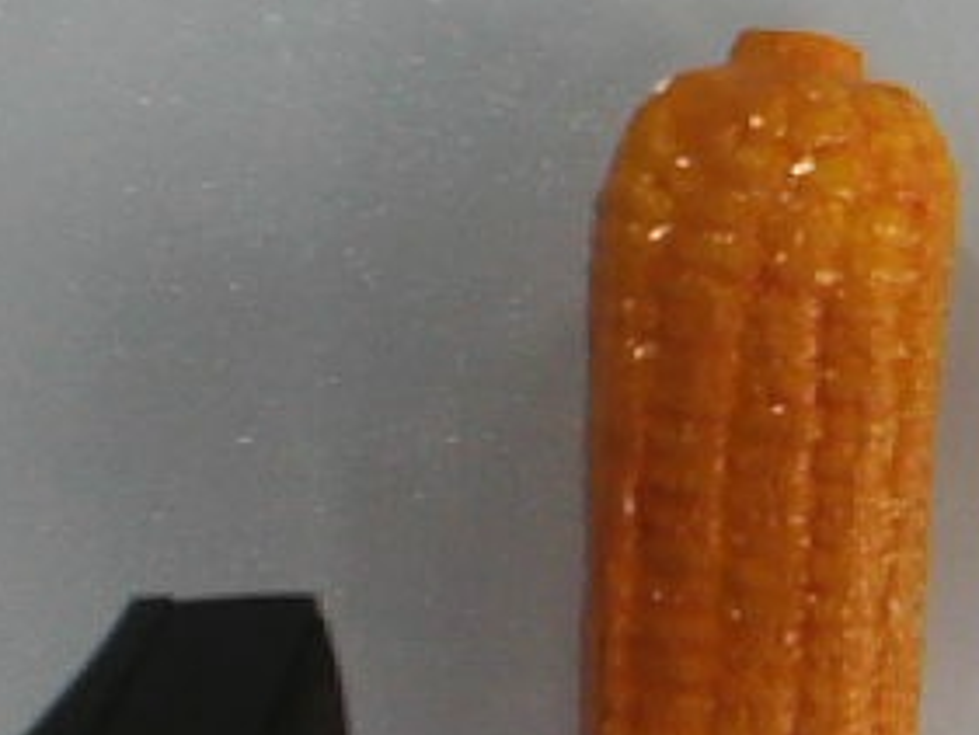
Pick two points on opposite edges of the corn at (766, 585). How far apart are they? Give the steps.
True span: about 3.9 cm
Opposite edges: (594, 582), (925, 588)
Span in the image = sqrt((925 - 594)^2 + (588 - 582)^2) = 331 px
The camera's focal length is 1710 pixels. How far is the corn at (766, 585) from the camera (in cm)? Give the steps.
Distance = focal length * true span / span in the image = 1710 * 3.9 / 331 = 20.1 cm
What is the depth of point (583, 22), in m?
0.248
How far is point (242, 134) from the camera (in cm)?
24.7
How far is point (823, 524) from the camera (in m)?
0.196
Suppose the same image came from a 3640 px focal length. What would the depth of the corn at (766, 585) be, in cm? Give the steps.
Distance = focal length * true span / span in the image = 3640 * 3.9 / 331 = 42.9 cm
